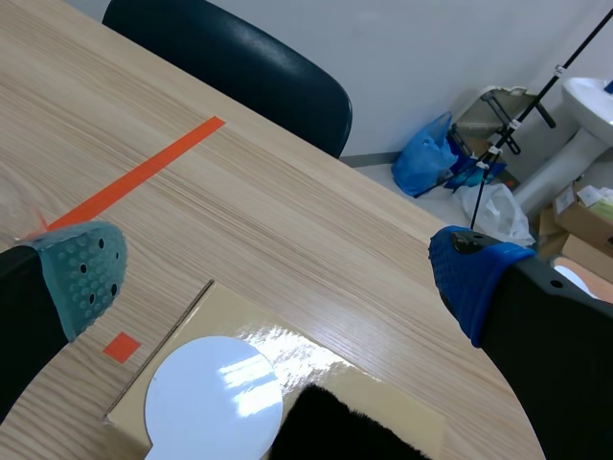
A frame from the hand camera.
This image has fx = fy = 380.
### Does point 77,128 sit beyond the 99 cm mark from the camera? True or false?
False.

### What's the 3D distance point 77,128 to point 508,433 (cm)? Just the number.
56.1

### depth of point 482,426
Report lengths in cm. Just the number.
35.9

### Could you check which is nearer to the camera, point 470,86 or point 480,355?
point 480,355

### How far does point 508,433 lie from the point of view of this shot (cm)? Just the number.
36.5

### Need depth of point 571,421 from the camera. Report lengths in cm. Just the number.
6.7

